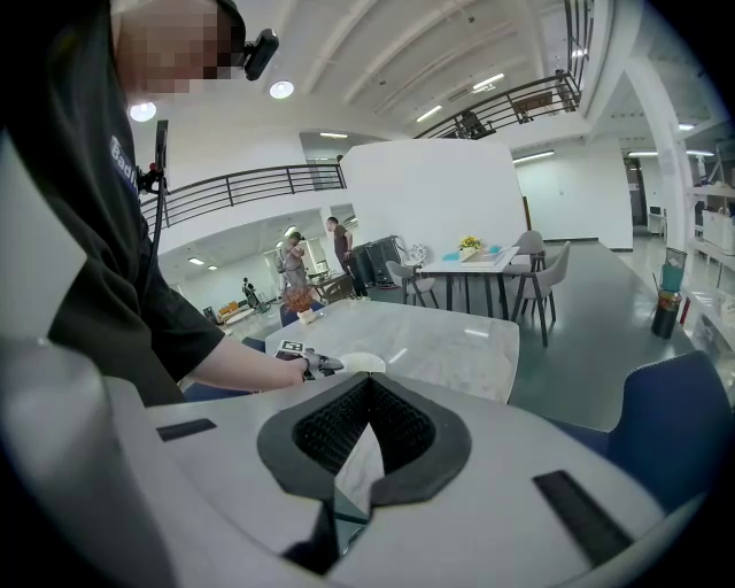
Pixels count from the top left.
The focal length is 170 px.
> Of the two, the spot at x=268, y=185 and the spot at x=407, y=161, which one is farther back?
The spot at x=268, y=185
> Give me the depth of the plate. (in m)
0.5 m
